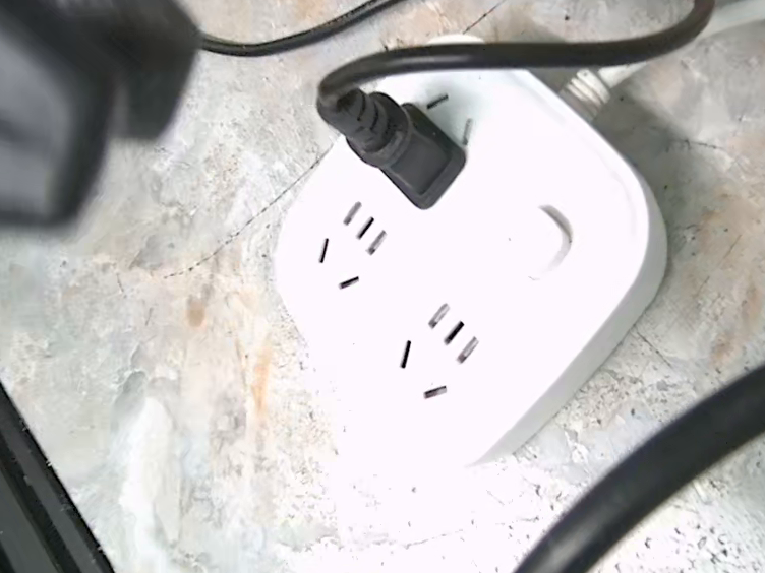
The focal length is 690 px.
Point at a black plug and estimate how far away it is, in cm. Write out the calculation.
Position in the image: (390, 132)
Opposite edges: (343, 91), (450, 185)
Apparent size = √((450 − 343)² + (185 − 91)²) = 142 px
True size ≈ 3.9 cm
Depth = focal length × true size / apparent size = 690 × 3.9 / 142 = 19.0 cm
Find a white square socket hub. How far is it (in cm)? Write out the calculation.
Position in the image: (465, 306)
Opposite edges: (340, 404), (580, 117)
Apparent size = √((580 − 340)² + (404 − 117)²) = 374 px
True size ≈ 9.9 cm
Depth = focal length × true size / apparent size = 690 × 9.9 / 374 = 18.3 cm
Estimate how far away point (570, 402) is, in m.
0.20
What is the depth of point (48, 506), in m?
0.29
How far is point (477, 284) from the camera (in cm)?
18.4
